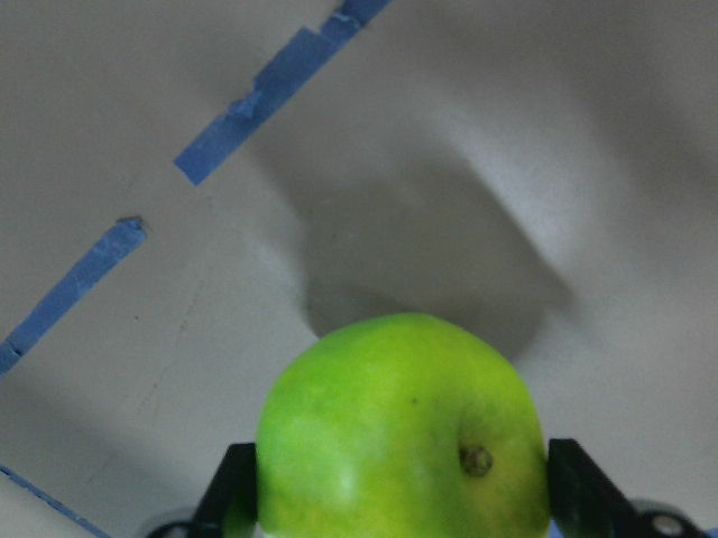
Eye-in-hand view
Prompt: Going by depth from the camera, is the spot at pixel (591, 509) the nearer one relative to the spot at pixel (626, 262)?
Response: yes

Prompt: Give me the depth of the spot at pixel (147, 408). I need it in cm. Spell it out.
Response: twenty-three centimetres

Prompt: Check whether the distance from the camera to the spot at pixel (57, 378) is below 10 centimetres.
Response: no

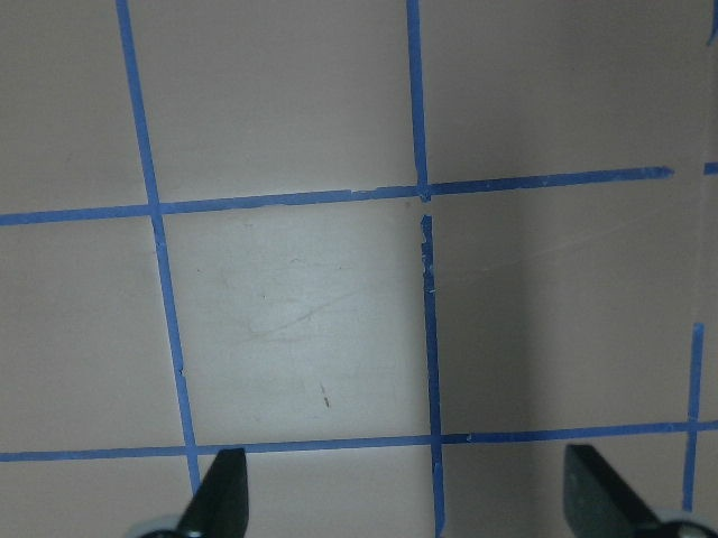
Prompt: Give me the depth of the spot at pixel (340, 510). I need it in cm. Spell it out.
Response: fifty-two centimetres

Prompt: Check whether the distance from the camera to the spot at pixel (321, 149) is below 79 centimetres.
Response: yes

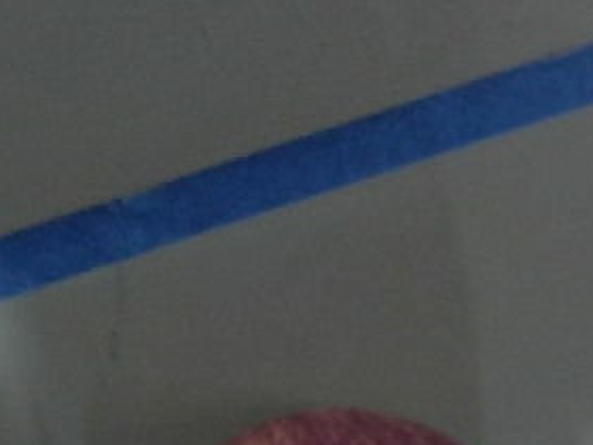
Prompt: Give me the depth of the spot at pixel (502, 189). I need it in cm. Spell it out.
Response: seventeen centimetres

Prompt: Check whether the distance from the camera to the spot at pixel (325, 126) is below 9 centimetres.
Response: no

